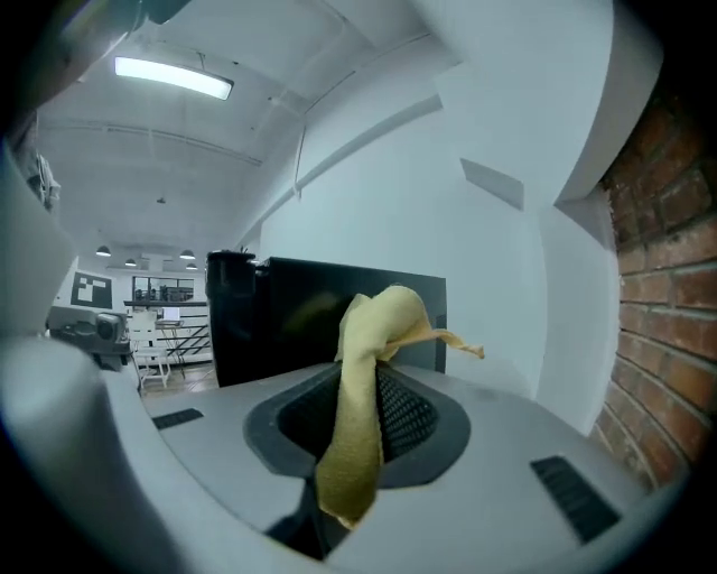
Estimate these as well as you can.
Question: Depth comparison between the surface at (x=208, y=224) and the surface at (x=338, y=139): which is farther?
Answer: the surface at (x=208, y=224)

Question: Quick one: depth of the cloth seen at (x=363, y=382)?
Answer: 94 mm

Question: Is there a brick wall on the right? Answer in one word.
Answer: Yes

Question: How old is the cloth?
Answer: I can't tell the cloth's age from the photo.

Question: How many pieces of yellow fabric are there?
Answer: There is one piece of yellow fabric.

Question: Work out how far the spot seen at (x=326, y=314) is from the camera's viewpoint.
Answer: 120 mm

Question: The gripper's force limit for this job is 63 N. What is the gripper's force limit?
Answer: The gripper's force limit is 63 N.

